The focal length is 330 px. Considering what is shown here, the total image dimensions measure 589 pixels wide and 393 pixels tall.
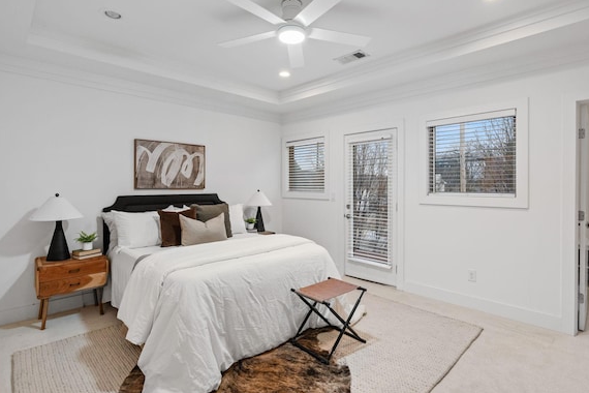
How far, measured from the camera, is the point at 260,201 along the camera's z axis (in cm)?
482

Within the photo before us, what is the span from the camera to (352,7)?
2.56m

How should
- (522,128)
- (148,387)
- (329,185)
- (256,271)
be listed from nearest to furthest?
(148,387), (256,271), (522,128), (329,185)

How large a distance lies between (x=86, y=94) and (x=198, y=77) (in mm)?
1213

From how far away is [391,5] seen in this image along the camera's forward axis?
8.28ft

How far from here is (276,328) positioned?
2.62 metres

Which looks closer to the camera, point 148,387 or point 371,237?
point 148,387

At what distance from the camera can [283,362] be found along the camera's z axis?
7.87 feet

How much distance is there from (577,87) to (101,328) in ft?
15.6

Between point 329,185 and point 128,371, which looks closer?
point 128,371

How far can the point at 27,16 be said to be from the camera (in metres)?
2.39

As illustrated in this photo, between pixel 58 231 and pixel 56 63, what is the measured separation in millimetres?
1664

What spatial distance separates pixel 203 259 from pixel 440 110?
117 inches

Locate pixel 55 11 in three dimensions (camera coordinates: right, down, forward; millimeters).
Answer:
(-1887, -1455, 2587)

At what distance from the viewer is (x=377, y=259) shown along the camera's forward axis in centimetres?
435

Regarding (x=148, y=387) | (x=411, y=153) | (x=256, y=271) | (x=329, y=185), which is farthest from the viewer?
(x=329, y=185)

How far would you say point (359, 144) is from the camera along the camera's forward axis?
4.53m

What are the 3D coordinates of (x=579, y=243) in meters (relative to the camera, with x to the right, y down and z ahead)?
(2.55, 0.42, 2.95)

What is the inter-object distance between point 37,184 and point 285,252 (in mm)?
2571

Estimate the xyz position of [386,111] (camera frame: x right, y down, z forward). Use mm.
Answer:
(1169, -1077, 4152)

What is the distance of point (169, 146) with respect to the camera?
4.16 m

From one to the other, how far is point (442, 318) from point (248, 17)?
327 centimetres

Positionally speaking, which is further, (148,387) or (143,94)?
(143,94)
